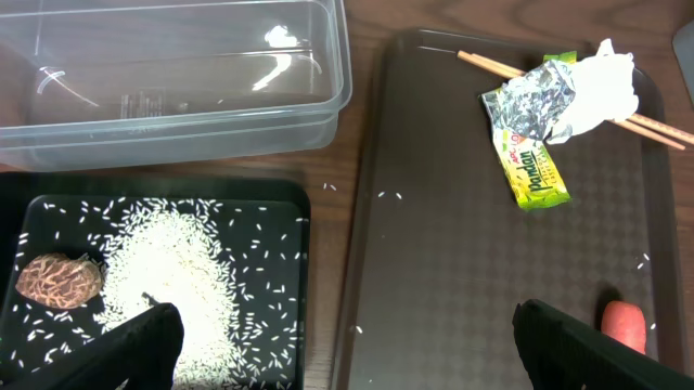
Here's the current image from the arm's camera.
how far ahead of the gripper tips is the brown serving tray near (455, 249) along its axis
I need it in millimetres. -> The brown serving tray near (455, 249) is 201 millimetres ahead.
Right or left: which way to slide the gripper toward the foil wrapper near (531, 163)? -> Right, I think.
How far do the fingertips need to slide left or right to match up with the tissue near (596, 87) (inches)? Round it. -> 9 inches to the right.
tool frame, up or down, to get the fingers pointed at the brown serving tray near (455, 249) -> To aim directly at the brown serving tray near (455, 249), the end effector must shift, in its own frame, down.
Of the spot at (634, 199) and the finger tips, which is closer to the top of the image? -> The spot at (634, 199) is nearer the top of the image than the finger tips.
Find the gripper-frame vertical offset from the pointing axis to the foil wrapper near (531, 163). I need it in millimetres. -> The up/down offset of the foil wrapper near (531, 163) from the tool axis, in the gripper frame, is 49 millimetres down.
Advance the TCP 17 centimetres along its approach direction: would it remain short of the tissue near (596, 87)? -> yep
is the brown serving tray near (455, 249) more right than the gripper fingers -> yep
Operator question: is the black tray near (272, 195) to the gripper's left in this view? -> yep
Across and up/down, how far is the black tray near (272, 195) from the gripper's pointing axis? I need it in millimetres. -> To center the black tray near (272, 195) on the tool axis, the gripper moves 72 millimetres to the left and 73 millimetres down.
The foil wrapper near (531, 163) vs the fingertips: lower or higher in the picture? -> The foil wrapper near (531, 163) is higher in the picture.
